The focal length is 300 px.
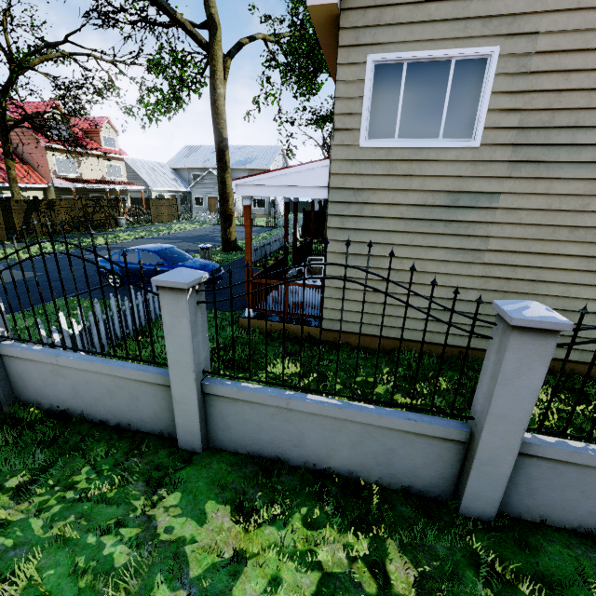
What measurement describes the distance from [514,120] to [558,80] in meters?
0.71

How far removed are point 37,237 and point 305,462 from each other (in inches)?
167

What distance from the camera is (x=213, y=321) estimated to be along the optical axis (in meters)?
7.90

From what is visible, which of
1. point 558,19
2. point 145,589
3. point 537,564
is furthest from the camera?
point 558,19

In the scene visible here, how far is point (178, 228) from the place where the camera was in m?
28.0

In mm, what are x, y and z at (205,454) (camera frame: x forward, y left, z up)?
(3838, 1193, -2021)

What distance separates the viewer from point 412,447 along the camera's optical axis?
3242 millimetres

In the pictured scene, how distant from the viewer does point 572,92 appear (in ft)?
15.0

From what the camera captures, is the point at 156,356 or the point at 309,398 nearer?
the point at 309,398

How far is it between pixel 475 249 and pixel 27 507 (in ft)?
24.1

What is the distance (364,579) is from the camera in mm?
2646

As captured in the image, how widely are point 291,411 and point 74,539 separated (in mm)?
2399

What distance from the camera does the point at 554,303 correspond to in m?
5.53

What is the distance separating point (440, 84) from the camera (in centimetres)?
495

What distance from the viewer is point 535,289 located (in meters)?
5.53

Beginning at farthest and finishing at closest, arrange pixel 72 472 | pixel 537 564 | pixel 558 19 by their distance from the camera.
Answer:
1. pixel 558 19
2. pixel 72 472
3. pixel 537 564

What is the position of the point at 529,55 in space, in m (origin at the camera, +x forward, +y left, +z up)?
(4.55, -3.54, 3.71)

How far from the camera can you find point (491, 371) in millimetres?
2805

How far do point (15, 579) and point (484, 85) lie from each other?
824 centimetres

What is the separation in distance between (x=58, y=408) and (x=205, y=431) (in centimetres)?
246

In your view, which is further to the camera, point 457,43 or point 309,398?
point 457,43

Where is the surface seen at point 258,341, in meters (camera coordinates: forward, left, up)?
(6.86, 0.91, -1.00)

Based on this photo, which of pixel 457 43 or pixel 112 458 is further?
pixel 457 43
